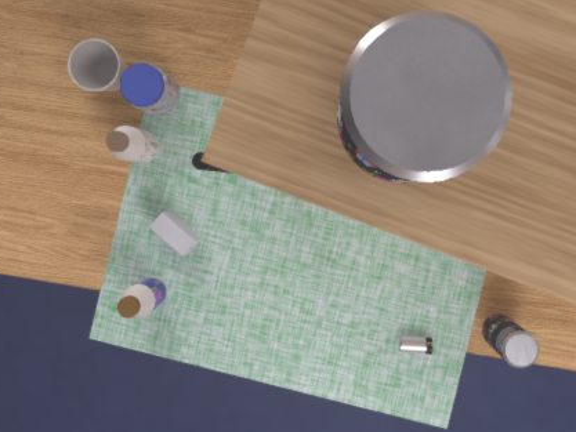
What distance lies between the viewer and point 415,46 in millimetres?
284

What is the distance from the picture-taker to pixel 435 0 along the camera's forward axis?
0.389 metres

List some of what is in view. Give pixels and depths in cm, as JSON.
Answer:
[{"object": "battery", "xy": [416, 345], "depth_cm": 106.7}, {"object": "bottle", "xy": [133, 144], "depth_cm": 98.6}, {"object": "jar", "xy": [149, 89], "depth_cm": 99.1}, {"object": "can", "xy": [423, 98], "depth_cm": 28.4}]

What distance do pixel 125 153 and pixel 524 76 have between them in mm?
706

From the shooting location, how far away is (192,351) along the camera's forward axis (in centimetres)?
111.6

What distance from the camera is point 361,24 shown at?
393 millimetres

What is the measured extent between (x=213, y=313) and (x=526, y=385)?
45.18 inches

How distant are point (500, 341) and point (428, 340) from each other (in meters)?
0.132

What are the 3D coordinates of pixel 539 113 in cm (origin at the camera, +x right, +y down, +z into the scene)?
(14.7, -6.0, 38.9)

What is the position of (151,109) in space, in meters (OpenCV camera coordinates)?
(-0.206, -0.161, 1.023)

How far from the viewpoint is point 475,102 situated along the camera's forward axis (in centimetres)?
28.3

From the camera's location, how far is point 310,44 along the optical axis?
1.296 ft

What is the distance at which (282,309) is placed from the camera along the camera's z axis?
43.45 inches

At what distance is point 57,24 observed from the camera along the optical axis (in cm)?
110.7
